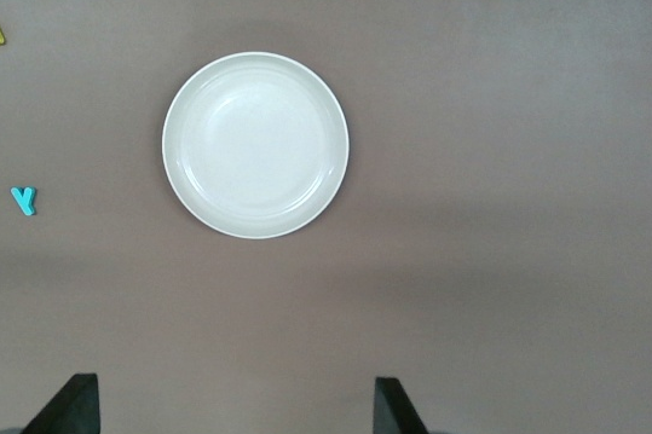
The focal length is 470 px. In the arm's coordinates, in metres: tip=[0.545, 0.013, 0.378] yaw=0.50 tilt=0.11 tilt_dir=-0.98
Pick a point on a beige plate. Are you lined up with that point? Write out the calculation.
Beige plate: pixel (255, 144)
Where the gripper would land: (255, 194)
Error right in the picture ≈ 0.002 m
Error up in the picture ≈ 0.056 m
Picture right, in the arm's axes = (cos(yaw), sin(yaw)) = (cos(0.50), sin(0.50)) = (0.878, 0.479)
Picture up, in the arm's axes = (-sin(yaw), cos(yaw)) = (-0.479, 0.878)
Move = error right × picture right + error up × picture up = 0.002 × (0.878, 0.479) + 0.056 × (-0.479, 0.878) = (-0.025, 0.050) m
Target = tip + move = (0.545, 0.013) + (-0.025, 0.050) = (0.520, 0.063) m
Length of the move = √((-0.025)² + 0.050²) = 0.056 m
Lined up (within 0.02 m)? 0.056 ≥ 0.02, so no
